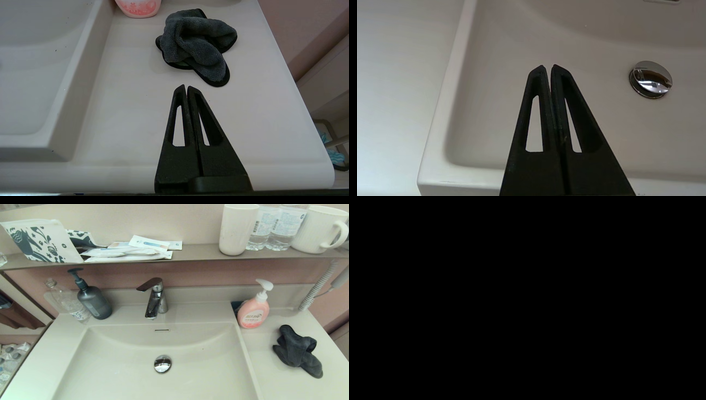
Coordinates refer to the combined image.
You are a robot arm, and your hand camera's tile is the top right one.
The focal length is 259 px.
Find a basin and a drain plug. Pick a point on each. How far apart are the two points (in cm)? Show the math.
Basin: pixel (588, 34), depth ~ 43.7 cm
Drain plug: pixel (651, 79), depth ~ 39.7 cm
Gap in the image plane ~ 11.7 cm
Depth gap = 43.7 - 39.7 = 4.0 cm
Distance = sqrt(gap in the image plane**2 + depth gap**2) = sqrt(11.7**2 + 4.0**2) = 12.4 cm
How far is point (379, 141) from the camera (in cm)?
27.0
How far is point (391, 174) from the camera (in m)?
0.25
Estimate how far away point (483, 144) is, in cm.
29.2
